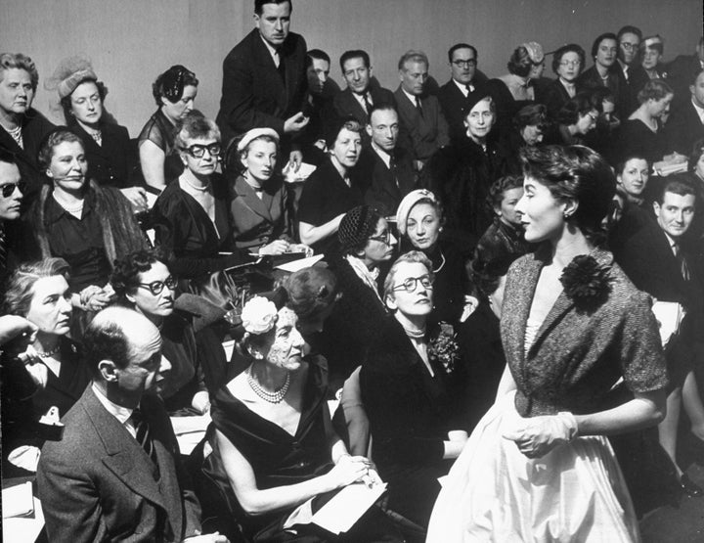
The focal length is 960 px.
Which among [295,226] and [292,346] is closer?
[292,346]

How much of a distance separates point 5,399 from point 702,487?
2620 mm

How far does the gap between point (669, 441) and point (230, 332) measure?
1.75 m

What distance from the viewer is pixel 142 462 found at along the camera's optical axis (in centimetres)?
299

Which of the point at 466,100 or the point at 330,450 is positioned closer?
the point at 330,450

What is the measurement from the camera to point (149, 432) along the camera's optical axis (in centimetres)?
307

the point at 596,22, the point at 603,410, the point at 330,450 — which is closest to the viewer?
the point at 603,410

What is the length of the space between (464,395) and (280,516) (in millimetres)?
801

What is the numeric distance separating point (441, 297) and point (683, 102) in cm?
160

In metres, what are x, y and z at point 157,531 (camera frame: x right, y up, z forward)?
(-0.61, -0.82, 3.01)

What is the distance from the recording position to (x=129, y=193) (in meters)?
3.46

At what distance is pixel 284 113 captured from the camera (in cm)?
387

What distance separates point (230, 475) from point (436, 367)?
0.85 meters

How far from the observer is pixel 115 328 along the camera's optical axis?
117 inches

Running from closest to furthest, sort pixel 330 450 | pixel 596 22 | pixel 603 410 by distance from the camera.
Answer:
pixel 603 410, pixel 330 450, pixel 596 22

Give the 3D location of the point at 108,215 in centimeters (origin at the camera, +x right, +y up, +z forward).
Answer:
(-85, 19, 333)

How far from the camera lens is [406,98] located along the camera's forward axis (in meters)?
4.17

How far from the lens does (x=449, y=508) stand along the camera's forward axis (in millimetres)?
3088

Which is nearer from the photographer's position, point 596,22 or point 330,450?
point 330,450

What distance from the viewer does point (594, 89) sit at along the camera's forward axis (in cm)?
422

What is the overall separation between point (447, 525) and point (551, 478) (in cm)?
42

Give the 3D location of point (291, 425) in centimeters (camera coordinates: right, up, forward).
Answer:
(-20, -51, 321)

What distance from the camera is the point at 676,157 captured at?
410cm
